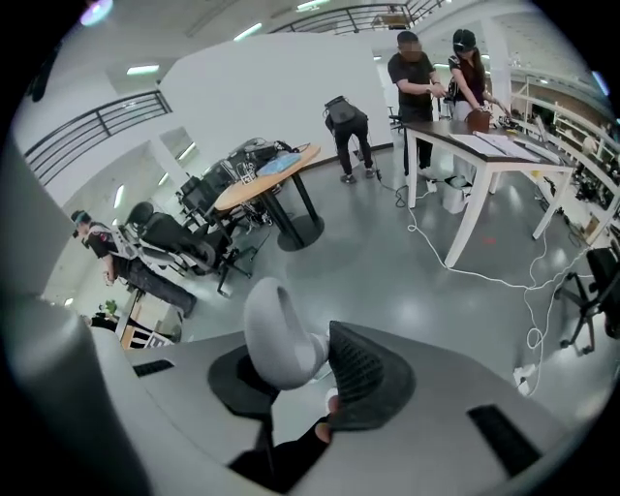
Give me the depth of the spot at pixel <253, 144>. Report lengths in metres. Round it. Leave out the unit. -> 1.04
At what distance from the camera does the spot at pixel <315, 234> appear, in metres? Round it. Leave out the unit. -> 1.58
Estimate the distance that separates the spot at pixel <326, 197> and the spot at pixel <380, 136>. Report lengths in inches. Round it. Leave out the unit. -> 80
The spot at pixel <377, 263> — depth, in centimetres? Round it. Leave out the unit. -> 110
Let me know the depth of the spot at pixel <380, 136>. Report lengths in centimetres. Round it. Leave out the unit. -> 241
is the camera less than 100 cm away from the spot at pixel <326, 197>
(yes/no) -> no
